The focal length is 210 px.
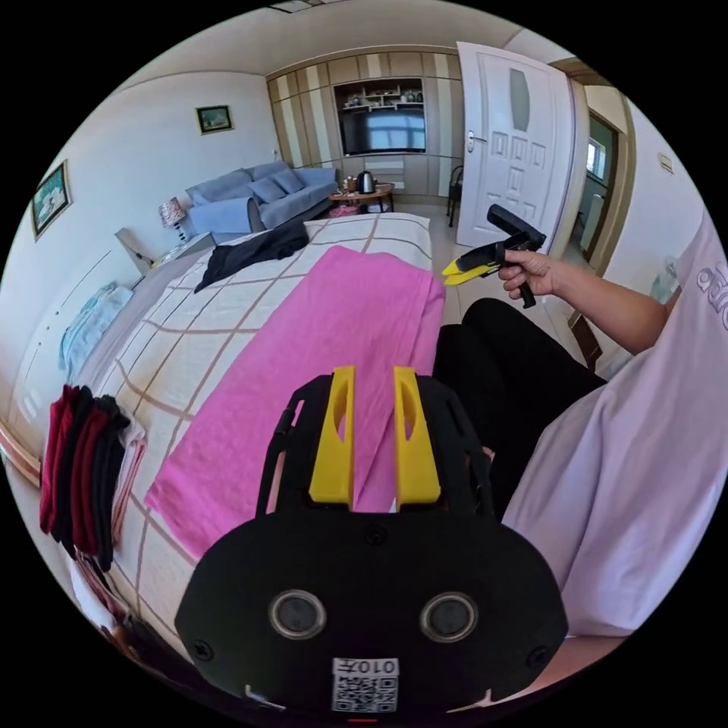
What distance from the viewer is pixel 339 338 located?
0.301 m

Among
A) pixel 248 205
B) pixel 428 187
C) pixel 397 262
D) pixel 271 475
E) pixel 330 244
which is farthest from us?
pixel 428 187

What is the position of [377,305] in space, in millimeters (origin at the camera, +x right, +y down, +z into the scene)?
(19, -104, 330)

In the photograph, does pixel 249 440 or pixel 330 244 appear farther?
pixel 330 244

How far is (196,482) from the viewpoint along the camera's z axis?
179 millimetres

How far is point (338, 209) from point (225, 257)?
1.609m

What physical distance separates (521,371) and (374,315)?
26.2cm

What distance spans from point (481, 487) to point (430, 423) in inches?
1.31

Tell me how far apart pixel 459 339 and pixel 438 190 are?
3.398m

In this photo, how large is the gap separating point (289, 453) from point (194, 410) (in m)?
0.305

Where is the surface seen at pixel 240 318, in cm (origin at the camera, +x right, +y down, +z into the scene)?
(-25.2, -10.6, 37.9)

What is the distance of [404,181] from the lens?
236.6 centimetres

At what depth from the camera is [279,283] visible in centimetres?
43.5

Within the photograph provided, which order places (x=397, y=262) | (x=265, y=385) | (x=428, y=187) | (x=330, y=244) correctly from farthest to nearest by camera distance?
(x=428, y=187) > (x=330, y=244) > (x=397, y=262) > (x=265, y=385)

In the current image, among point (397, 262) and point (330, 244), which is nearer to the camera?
point (397, 262)

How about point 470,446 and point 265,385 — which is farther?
point 265,385

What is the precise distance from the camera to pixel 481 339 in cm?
36.3

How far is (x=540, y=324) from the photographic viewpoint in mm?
1098

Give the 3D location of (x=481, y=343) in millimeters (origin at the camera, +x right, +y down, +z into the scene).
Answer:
(214, -50, 355)

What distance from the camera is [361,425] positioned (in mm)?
219

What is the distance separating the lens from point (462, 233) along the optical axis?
1612 mm

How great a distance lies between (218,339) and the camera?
0.353m

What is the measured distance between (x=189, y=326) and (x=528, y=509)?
2.296ft
